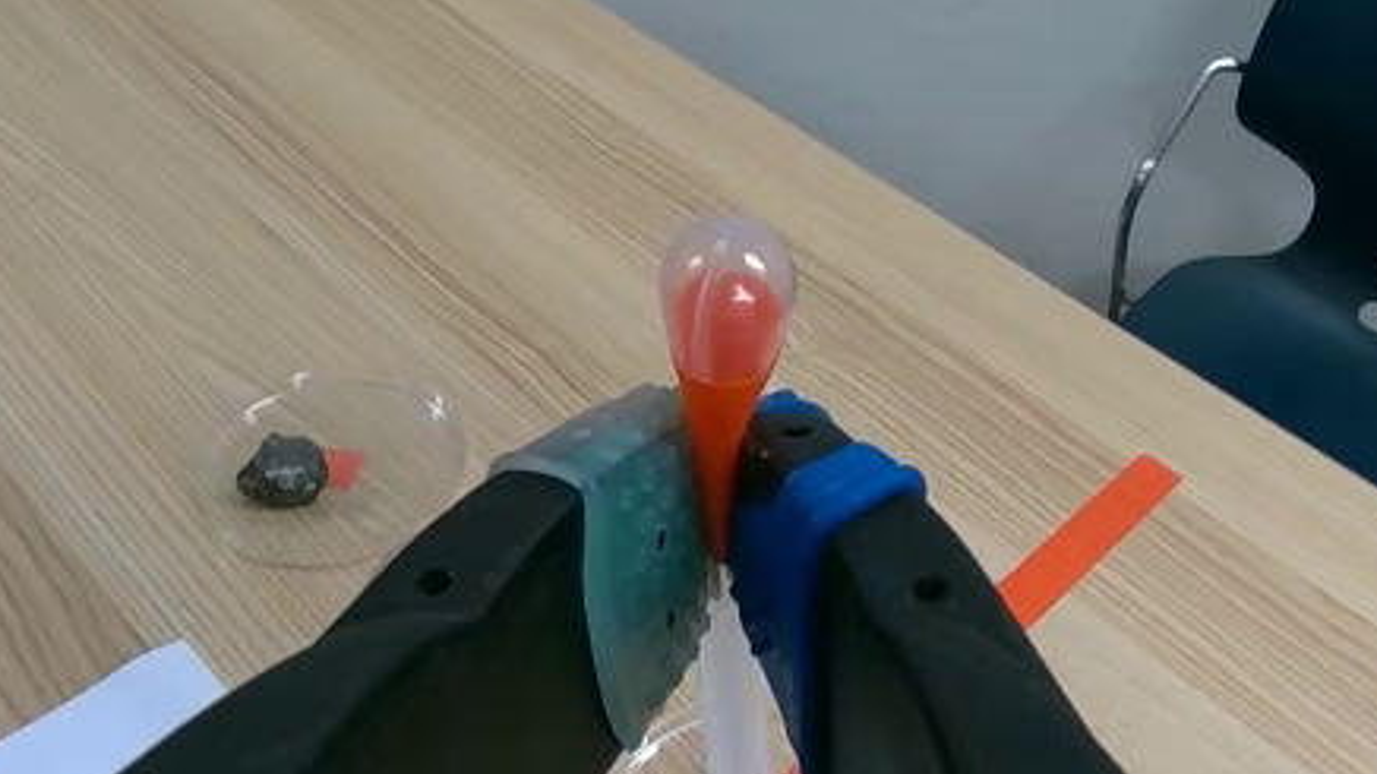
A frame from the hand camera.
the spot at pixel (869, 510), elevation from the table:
0.272 meters
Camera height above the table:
0.346 meters
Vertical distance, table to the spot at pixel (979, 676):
0.282 meters
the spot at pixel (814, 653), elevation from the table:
0.260 meters
